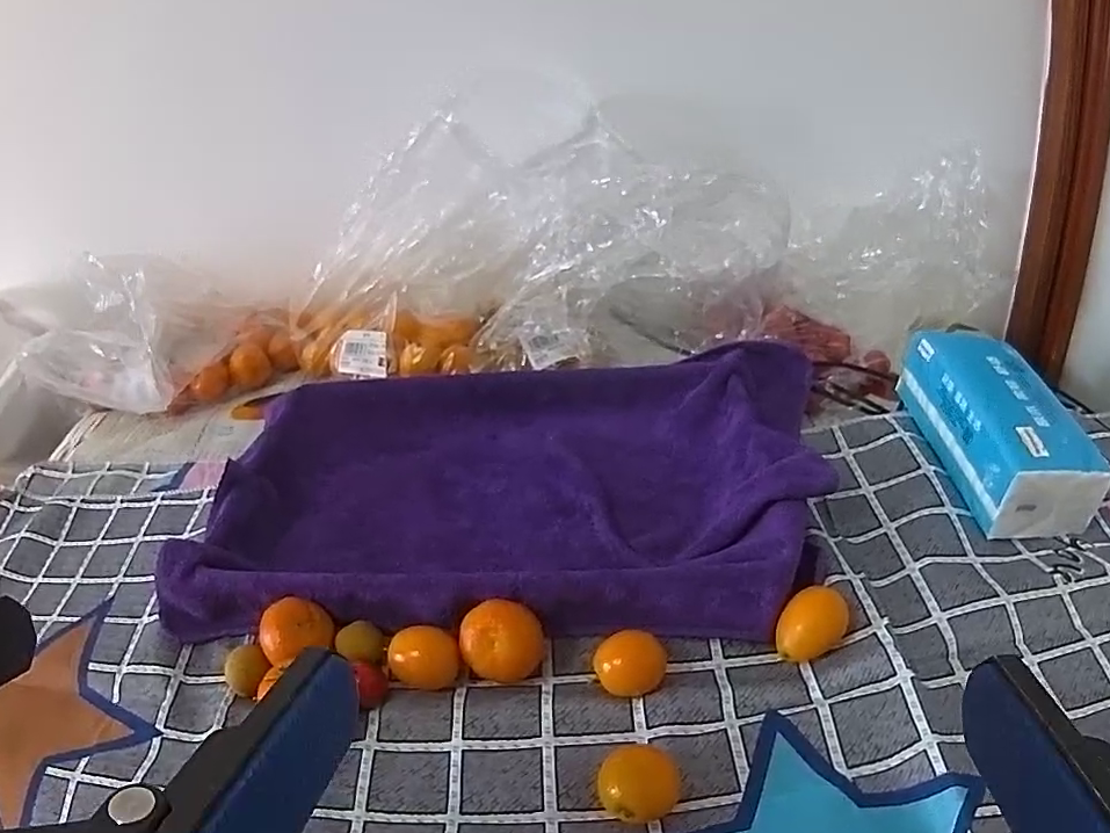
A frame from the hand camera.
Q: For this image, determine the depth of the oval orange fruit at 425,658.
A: 31.3 centimetres
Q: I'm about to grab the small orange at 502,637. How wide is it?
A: 4.1 centimetres
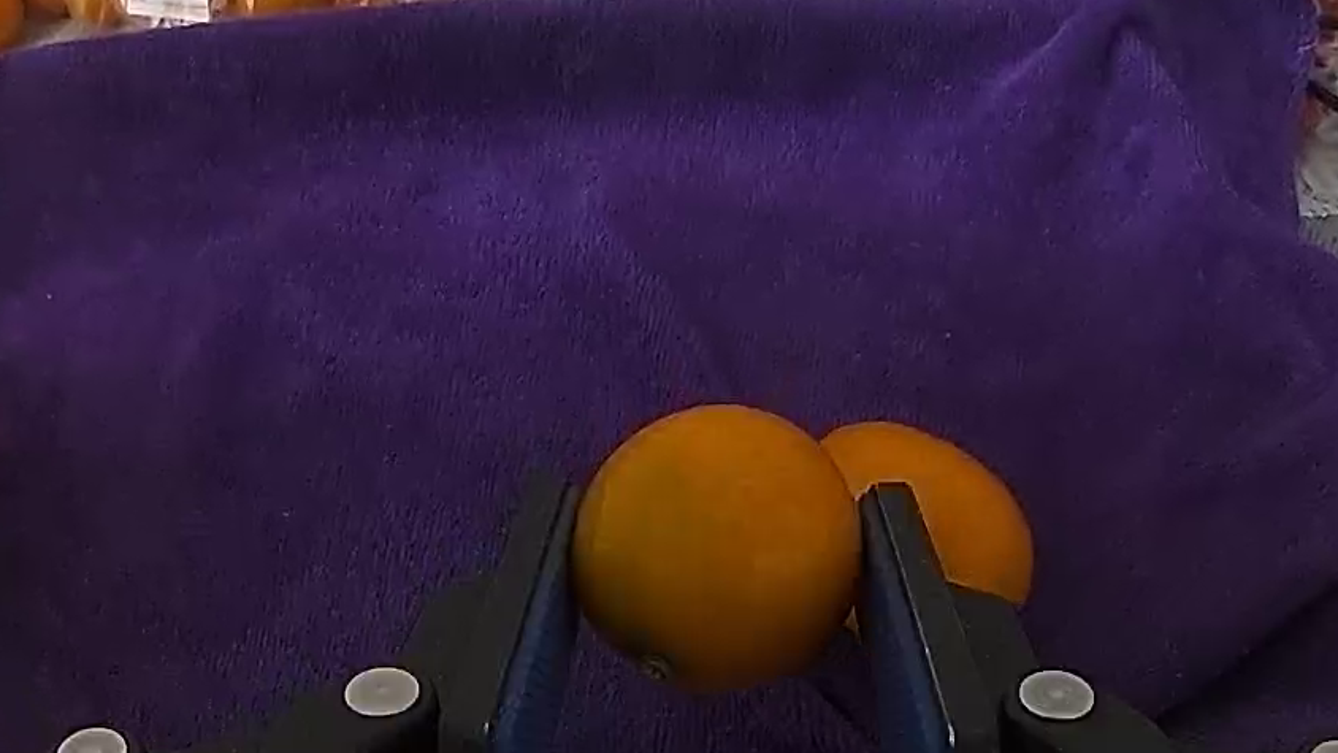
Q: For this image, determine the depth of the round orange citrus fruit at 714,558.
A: 9.8 centimetres
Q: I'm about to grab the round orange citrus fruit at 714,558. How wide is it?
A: 3.1 centimetres
